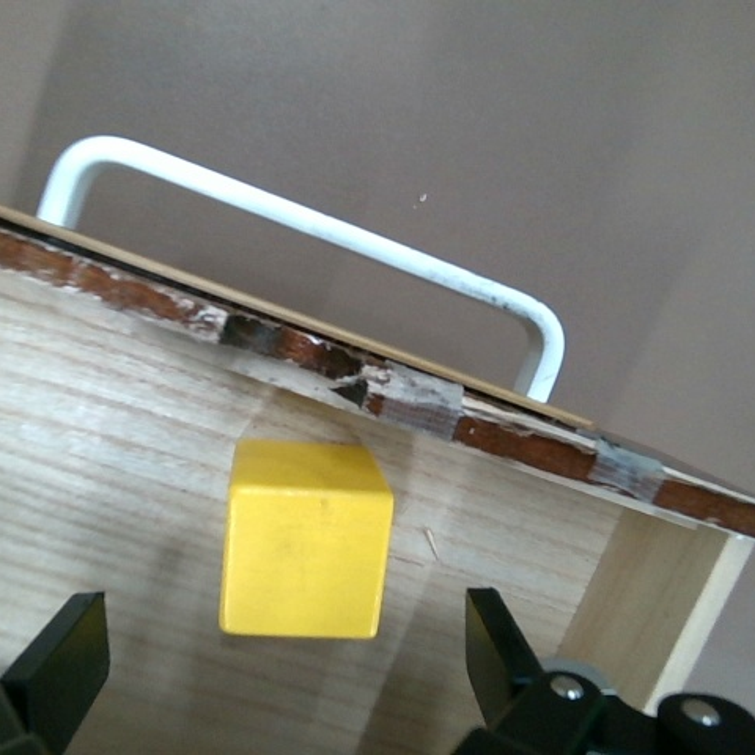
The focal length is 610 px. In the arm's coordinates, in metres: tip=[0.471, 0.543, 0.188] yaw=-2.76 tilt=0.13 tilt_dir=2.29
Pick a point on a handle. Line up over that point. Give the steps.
Handle: pixel (84, 158)
Going straight down, the gripper lands at: (288, 575)
Error right in the image ≈ -0.056 m
Error up in the image ≈ 0.118 m
Image right, in the arm's axes = (cos(yaw), sin(yaw)) = (cos(-2.76), sin(-2.76)) = (-0.928, -0.372)
Image up, in the arm's axes = (-sin(yaw), cos(yaw)) = (0.372, -0.928)
Move = error right * image right + error up * image up = -0.056 * (-0.928, -0.372) + 0.118 * (0.372, -0.928) = (0.096, -0.089) m
Target = tip + move = (0.471, 0.543) + (0.096, -0.089) = (0.567, 0.454) m
Distance to move = sqrt(0.096^2 + (-0.089)^2) = 0.131 m
Lined up to begin with (within 0.02 m)? 0.131 >= 0.02, so no
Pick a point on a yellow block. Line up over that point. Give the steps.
Yellow block: pixel (312, 504)
Going straight down, the gripper lands at: (288, 575)
Error right in the image ≈ 0.007 m
Error up in the image ≈ 0.022 m
Image right, in the arm's axes = (cos(yaw), sin(yaw)) = (cos(-2.76), sin(-2.76)) = (-0.928, -0.372)
Image up, in the arm's axes = (-sin(yaw), cos(yaw)) = (0.372, -0.928)
Move = error right * image right + error up * image up = 0.007 * (-0.928, -0.372) + 0.022 * (0.372, -0.928) = (0.002, -0.023) m
Target = tip + move = (0.471, 0.543) + (0.002, -0.023) = (0.473, 0.520) m
Distance to move = sqrt(0.002^2 + (-0.023)^2) = 0.023 m
Lined up to begin with (within 0.02 m)? 0.023 >= 0.02, so no
